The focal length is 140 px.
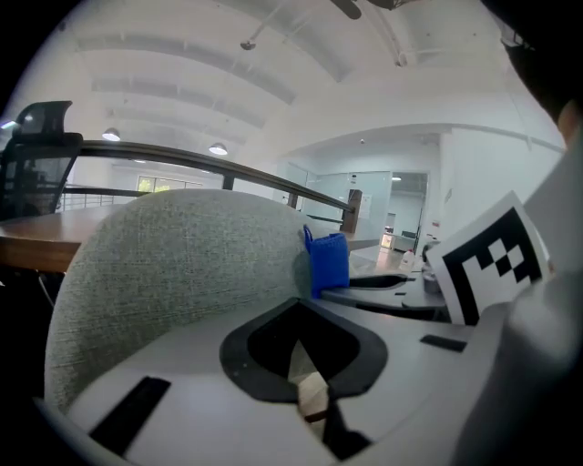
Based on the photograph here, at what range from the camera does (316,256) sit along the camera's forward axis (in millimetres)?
149

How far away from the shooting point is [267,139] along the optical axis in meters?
3.554

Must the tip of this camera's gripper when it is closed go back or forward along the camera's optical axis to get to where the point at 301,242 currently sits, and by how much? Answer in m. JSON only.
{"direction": "forward", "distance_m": 0.048}

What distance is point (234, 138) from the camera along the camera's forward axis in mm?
4295

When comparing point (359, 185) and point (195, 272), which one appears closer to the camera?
point (195, 272)

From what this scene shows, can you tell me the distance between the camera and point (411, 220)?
454.0 cm

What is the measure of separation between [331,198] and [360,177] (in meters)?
2.903

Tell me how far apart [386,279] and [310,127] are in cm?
307.2

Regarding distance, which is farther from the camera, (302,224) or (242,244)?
(302,224)

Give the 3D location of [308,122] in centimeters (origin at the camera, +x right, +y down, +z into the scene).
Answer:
(30.7, -225.8, 237.4)

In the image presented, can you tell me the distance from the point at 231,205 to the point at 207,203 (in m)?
0.021

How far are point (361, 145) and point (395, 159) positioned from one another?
950mm

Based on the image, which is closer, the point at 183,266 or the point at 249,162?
the point at 183,266

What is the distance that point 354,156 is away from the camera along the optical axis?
11.414 ft

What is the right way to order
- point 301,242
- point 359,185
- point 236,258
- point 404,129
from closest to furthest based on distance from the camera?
point 236,258 → point 301,242 → point 404,129 → point 359,185

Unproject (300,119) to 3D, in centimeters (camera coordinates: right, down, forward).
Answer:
(15.1, -251.7, 256.4)

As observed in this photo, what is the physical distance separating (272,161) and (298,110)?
1.478m

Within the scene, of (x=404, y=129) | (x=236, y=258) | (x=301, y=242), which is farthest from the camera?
(x=404, y=129)

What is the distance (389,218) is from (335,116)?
5066 mm

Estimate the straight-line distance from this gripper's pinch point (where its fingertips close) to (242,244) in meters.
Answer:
0.067

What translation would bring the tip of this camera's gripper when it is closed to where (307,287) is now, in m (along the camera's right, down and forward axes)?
(0.008, 0.011, 0.043)

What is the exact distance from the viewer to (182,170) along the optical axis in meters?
4.884

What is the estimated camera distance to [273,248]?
0.132 meters

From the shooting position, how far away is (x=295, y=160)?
12.913 feet

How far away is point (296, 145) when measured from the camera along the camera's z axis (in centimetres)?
262.9

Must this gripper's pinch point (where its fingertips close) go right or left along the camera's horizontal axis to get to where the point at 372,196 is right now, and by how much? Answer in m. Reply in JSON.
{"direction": "right", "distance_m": 2.068}

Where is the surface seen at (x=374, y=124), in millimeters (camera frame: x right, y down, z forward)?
(1110, -1476, 1425)
